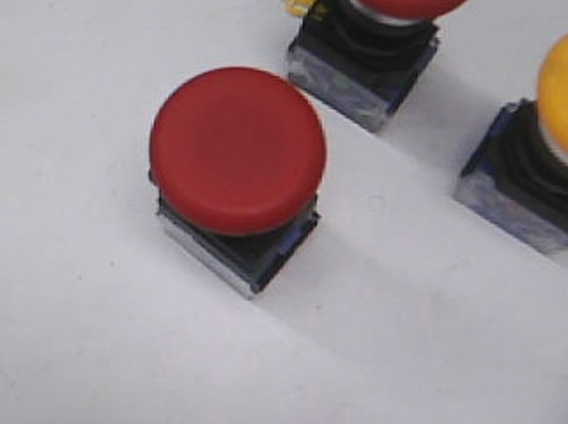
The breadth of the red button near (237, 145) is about 1.5 inches.
